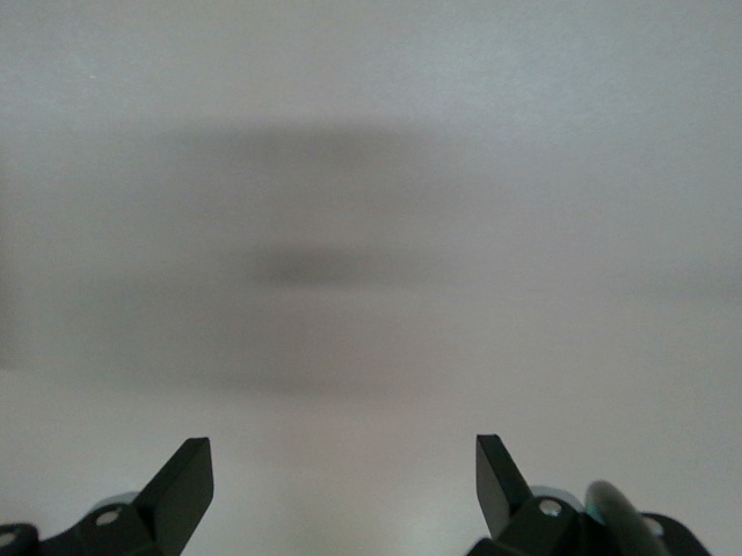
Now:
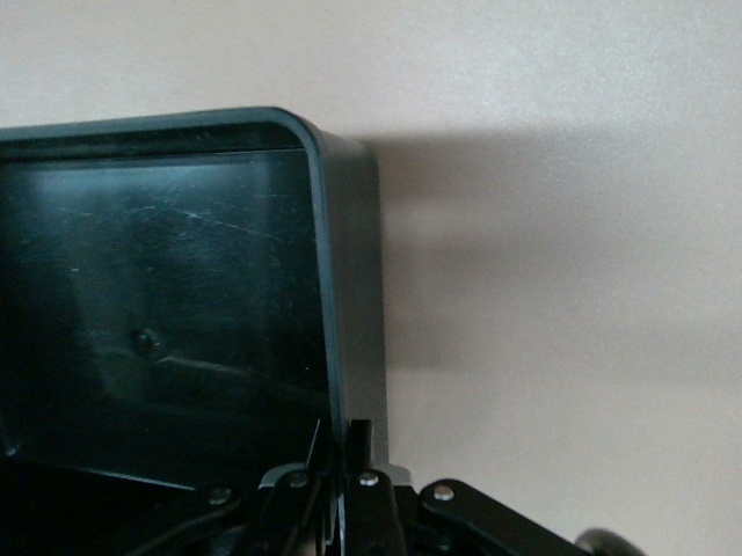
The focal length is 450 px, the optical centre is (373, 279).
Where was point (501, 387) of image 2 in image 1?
[641, 329]
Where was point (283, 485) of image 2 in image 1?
on the gripper
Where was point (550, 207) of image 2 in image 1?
[688, 226]
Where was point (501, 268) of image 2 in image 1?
[654, 259]
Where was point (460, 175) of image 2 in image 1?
[641, 205]
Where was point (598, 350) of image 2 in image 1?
[701, 307]
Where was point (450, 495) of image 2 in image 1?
on the gripper
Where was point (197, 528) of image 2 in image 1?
on the gripper
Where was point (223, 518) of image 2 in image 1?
on the gripper
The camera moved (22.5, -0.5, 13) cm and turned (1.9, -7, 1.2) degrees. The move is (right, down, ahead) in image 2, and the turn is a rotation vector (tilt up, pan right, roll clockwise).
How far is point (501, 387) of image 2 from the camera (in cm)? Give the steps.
Same point in image 1: (641, 329)
Lens distortion: small
Without the rotation = (641, 329) rotated by (-1.9, 7, -1.2) degrees = (724, 342)
Disparity in x = 724 - 501 = 223 px
Pixels from centre = 724 - 373 = 351 px
Depth = (focal length * move right - pixels from centre * move ahead) / disparity = (450 * 22.5 - 351 * 13) / 223 = (10125 - 4563) / 223 = 5562 / 223 = 24.9 cm
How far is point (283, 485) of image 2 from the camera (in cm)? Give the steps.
Same point in image 1: it moves with the camera, so can't triangulate
Depth by eye: about 11.5 cm
